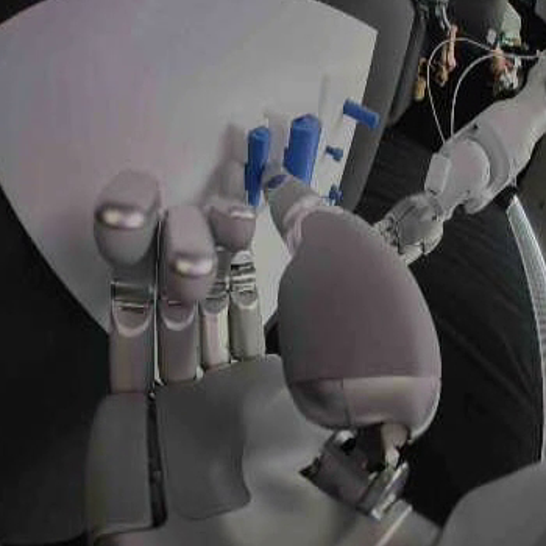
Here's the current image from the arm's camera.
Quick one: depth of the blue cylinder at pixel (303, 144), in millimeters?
134 mm

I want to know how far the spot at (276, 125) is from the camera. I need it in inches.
5.9 in

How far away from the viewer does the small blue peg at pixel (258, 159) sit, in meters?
0.124 m

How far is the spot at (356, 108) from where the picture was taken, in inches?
7.8 in

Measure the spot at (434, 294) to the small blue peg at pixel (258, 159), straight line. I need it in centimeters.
124.7 cm

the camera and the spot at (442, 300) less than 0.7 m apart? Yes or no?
No

